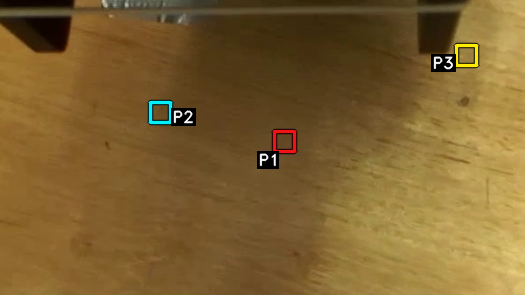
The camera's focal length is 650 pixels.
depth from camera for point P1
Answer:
Roughly 272 mm.
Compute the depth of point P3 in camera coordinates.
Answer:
Around 258 mm.
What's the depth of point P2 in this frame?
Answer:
Approximately 282 mm.
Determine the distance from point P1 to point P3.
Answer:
I get 83 mm.
